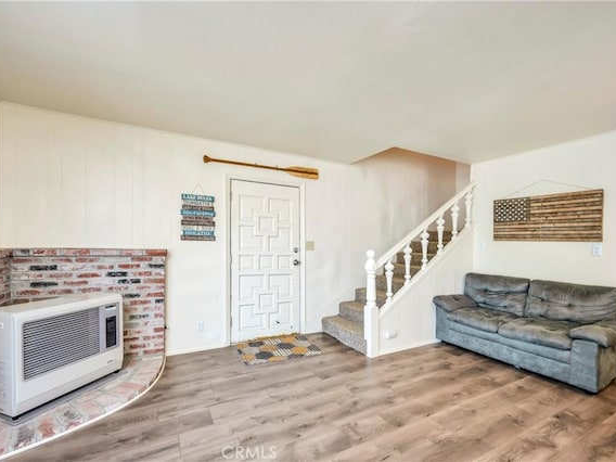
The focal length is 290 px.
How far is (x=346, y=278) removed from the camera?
4377 millimetres

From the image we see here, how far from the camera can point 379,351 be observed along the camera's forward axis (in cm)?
334

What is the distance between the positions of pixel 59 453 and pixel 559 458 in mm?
2967

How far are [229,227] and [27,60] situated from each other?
2.15m

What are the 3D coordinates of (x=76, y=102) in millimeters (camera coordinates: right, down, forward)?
(-1997, -1108, 2536)

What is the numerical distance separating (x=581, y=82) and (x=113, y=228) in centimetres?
416

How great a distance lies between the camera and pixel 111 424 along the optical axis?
78.6 inches

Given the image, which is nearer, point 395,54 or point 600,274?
point 395,54

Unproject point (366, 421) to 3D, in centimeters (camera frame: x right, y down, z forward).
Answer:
(41, 135, 210)

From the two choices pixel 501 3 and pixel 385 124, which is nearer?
pixel 501 3

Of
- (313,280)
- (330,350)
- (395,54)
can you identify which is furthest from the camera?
(313,280)

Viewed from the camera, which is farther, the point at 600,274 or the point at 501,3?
the point at 600,274

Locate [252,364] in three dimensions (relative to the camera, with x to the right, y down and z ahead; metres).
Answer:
(-0.57, 1.37, 3.02)

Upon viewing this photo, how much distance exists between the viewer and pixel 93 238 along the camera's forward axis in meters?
2.88

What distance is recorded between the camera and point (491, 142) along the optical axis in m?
3.42

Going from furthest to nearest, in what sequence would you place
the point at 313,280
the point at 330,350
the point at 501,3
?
1. the point at 313,280
2. the point at 330,350
3. the point at 501,3

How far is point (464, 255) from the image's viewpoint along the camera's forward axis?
4.15 m

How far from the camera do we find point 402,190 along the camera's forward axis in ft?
16.3

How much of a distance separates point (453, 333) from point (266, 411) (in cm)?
248

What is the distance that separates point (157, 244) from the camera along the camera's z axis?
3174 mm

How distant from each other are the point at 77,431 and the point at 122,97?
2476mm

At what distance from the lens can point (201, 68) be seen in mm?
2027

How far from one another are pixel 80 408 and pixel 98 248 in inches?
53.1
